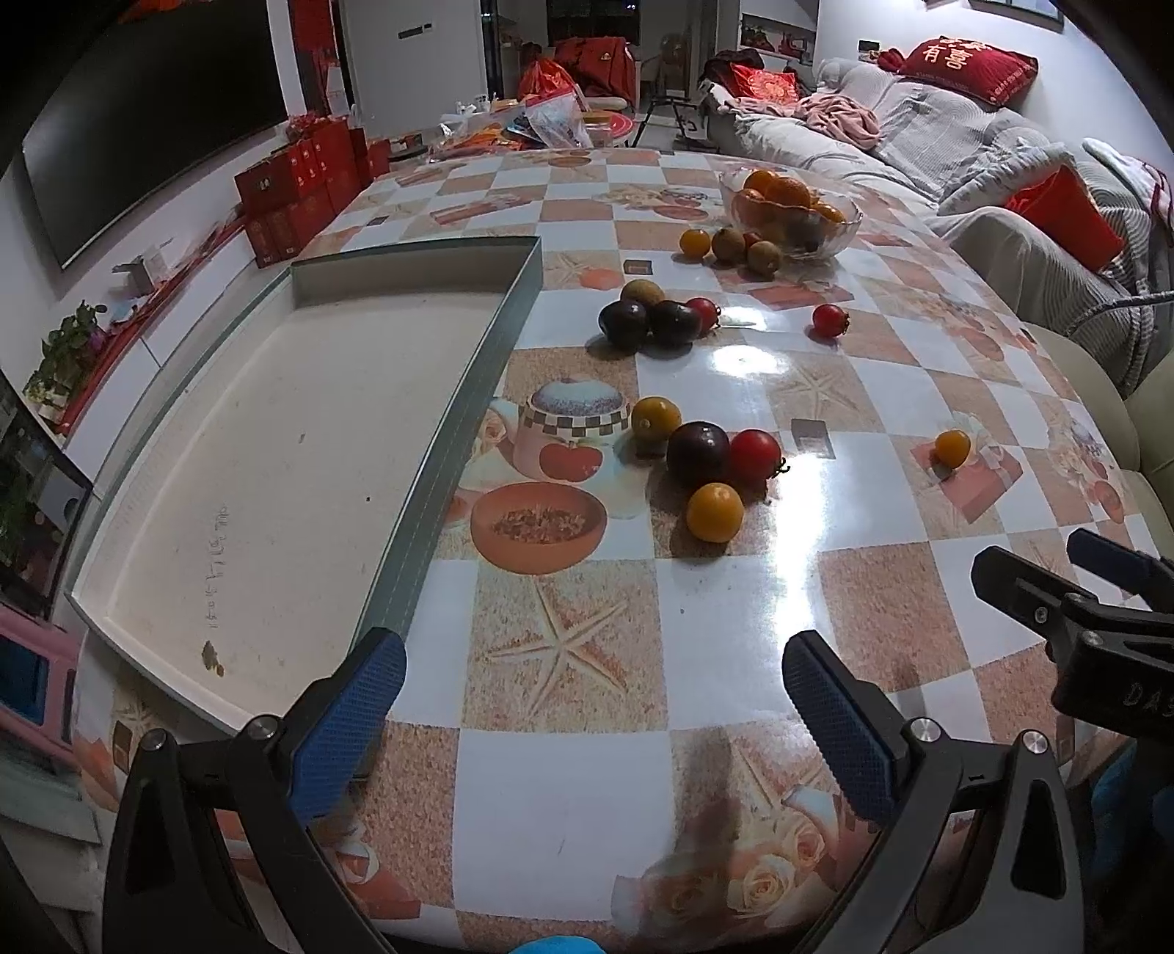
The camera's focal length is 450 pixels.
Looking at the picture, what's the actual width of the yellow fruit near (715, 511) (inches)? Digits only.
0.8

Work out how far the red tomato near (756, 455) is from the yellow fruit near (715, 511). Answer in inches. Digits only.
1.4

